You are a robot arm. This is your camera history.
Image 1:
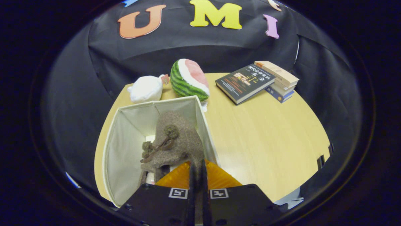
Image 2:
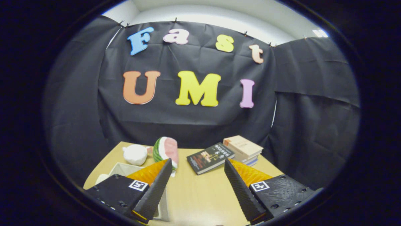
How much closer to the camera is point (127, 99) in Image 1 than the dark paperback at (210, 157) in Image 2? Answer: 3 inches
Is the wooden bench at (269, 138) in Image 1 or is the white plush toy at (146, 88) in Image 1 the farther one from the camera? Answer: the white plush toy
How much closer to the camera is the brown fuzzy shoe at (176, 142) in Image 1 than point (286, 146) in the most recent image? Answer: 24 inches
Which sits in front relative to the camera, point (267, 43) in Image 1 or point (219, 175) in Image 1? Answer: point (219, 175) in Image 1
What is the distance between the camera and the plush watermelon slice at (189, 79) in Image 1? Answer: 14 inches
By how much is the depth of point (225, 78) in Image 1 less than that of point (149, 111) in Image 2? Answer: 12 inches
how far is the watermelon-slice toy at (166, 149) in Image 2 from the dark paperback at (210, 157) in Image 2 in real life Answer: 10 inches
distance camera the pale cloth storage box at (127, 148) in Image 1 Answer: 8 inches
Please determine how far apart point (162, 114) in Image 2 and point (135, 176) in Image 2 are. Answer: 30 inches
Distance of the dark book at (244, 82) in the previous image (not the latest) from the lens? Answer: 17 inches
